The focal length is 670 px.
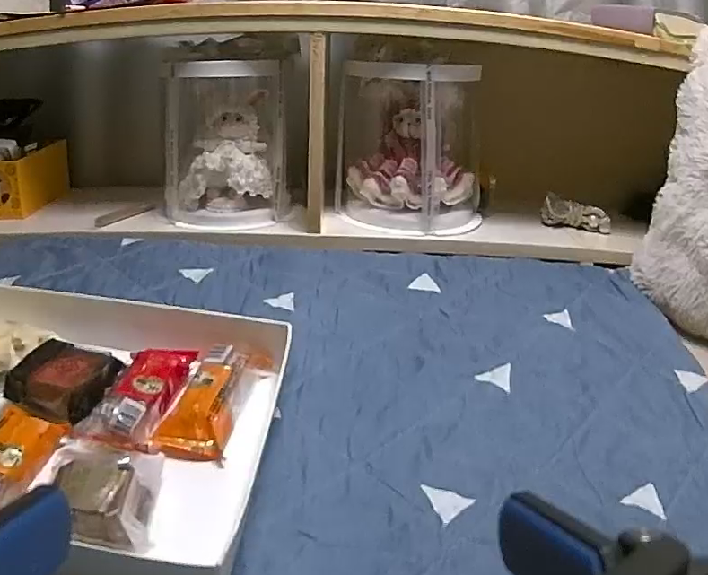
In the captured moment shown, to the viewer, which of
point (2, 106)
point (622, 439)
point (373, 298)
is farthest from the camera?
point (2, 106)

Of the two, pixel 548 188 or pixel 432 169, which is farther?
pixel 548 188

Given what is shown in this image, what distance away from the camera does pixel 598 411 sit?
53.0 centimetres

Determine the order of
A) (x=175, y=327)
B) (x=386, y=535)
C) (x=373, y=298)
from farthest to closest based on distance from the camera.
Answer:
(x=373, y=298), (x=175, y=327), (x=386, y=535)

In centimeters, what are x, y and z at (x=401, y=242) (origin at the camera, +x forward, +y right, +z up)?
(79.4, 5.7, 5.3)

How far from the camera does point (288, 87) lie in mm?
801

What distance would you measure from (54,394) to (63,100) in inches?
28.33

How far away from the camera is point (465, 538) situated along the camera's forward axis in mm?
406

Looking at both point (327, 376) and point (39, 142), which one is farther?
point (39, 142)

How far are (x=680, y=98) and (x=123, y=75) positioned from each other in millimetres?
808

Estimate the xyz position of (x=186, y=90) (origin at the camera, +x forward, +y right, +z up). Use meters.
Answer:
(0.770, -0.199, 0.242)

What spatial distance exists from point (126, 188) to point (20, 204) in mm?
192

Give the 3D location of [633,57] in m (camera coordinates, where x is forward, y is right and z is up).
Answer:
(0.711, 0.333, 0.274)

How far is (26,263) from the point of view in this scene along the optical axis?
2.259 ft

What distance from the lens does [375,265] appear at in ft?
2.42

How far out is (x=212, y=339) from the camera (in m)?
0.55

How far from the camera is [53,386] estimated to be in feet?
1.47

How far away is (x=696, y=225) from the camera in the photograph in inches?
25.70

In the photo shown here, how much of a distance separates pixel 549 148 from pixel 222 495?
2.550ft

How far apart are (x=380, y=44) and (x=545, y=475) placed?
53.3 cm

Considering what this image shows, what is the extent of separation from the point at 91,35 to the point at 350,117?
34.1 centimetres

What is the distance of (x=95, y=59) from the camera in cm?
97.3
